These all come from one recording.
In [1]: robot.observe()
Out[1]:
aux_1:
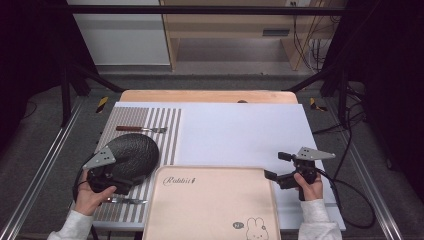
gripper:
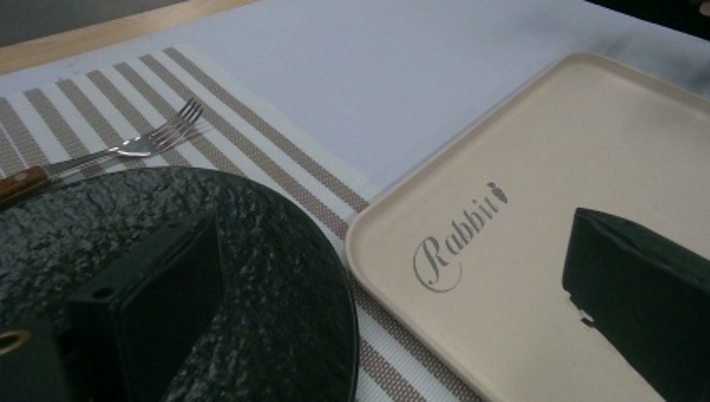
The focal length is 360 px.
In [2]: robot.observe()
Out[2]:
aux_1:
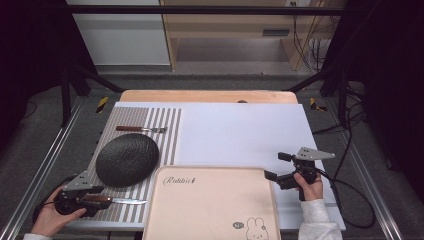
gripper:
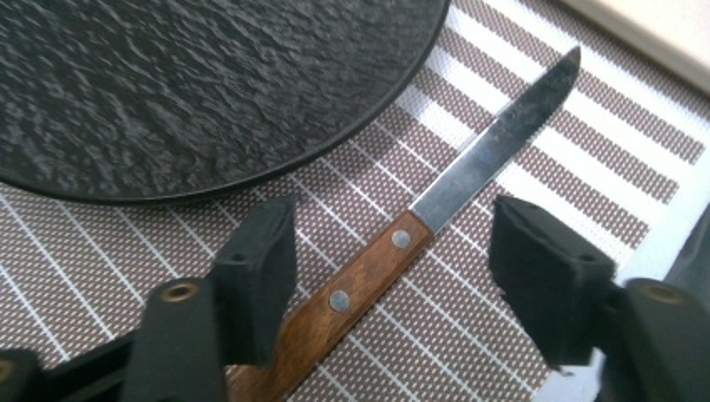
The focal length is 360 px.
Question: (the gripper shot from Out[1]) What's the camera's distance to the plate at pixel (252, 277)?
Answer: Roughly 7 inches.

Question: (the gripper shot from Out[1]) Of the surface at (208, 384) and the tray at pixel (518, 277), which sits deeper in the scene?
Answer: The tray at pixel (518, 277) is more distant.

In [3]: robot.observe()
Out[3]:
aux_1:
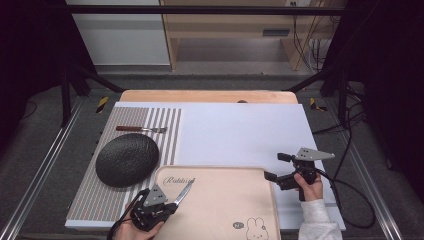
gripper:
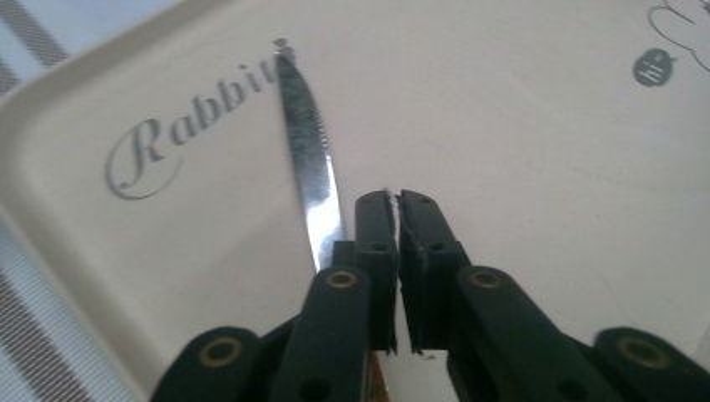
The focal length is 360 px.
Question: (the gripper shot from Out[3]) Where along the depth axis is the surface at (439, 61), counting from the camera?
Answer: Estimated at 7 inches.

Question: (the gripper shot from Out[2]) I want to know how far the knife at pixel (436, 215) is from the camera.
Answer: Around 5 inches.

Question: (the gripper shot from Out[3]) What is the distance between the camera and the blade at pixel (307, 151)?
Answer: 6 inches or so.

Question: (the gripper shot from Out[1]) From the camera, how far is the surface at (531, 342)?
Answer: Approximately 7 inches.

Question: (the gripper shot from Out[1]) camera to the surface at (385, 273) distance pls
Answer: Roughly 8 inches.

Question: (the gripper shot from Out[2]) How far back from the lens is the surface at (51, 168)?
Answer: I'd estimate 4 inches.

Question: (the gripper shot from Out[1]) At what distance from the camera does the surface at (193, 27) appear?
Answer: 15 inches, roughly.

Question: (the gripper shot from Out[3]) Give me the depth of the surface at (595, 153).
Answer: 7 inches from the camera.

